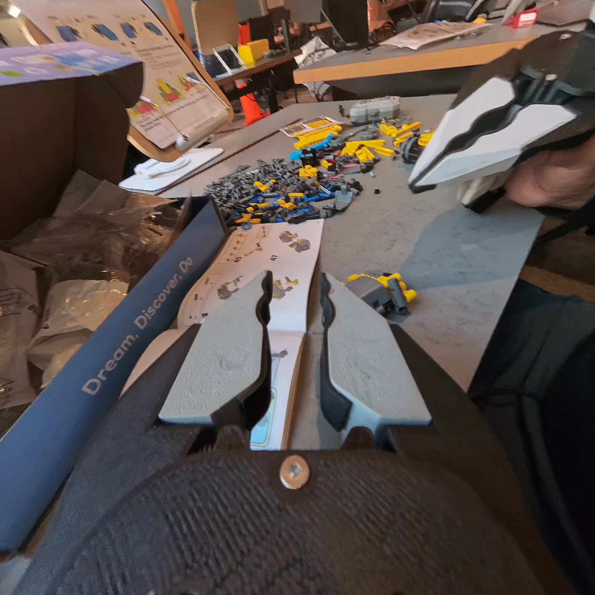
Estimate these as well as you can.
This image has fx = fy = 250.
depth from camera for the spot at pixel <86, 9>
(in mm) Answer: approximately 408 millimetres
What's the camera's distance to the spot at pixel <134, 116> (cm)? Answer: approximately 41.7 centimetres
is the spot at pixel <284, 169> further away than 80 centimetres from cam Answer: no
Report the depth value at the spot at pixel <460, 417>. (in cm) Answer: approximately 6.3 centimetres
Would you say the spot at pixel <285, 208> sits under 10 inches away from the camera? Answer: no
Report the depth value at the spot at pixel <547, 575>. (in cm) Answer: approximately 4.1 centimetres
